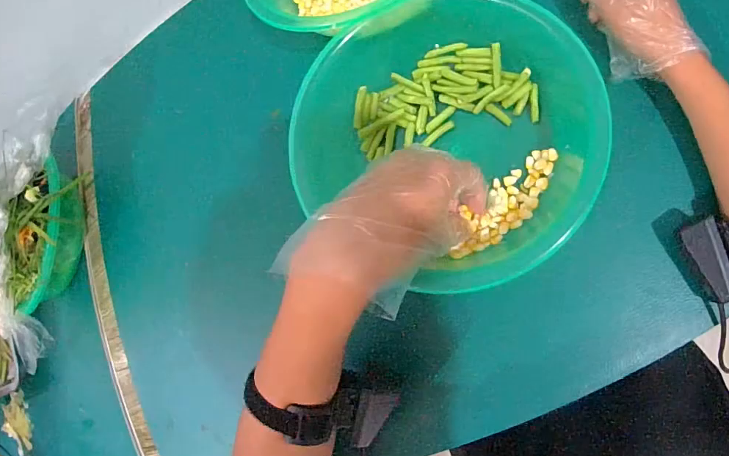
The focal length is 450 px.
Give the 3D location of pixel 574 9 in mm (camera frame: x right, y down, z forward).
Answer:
(197, -212, 364)

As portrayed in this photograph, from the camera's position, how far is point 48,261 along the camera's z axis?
17.90 inches

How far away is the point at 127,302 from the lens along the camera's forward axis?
496 mm

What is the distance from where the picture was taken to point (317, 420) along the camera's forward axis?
0.289 meters

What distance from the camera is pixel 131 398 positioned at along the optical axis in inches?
18.86

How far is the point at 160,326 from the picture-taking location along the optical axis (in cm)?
47.1

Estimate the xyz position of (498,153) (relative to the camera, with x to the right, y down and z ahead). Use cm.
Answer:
(11.1, -6.2, 36.0)

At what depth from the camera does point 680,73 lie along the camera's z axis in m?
0.270

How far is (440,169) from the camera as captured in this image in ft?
0.937

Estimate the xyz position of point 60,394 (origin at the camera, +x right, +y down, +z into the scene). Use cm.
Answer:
(-46.2, 24.5, 52.7)

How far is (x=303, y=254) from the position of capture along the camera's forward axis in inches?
10.42

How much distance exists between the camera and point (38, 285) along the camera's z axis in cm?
45.6
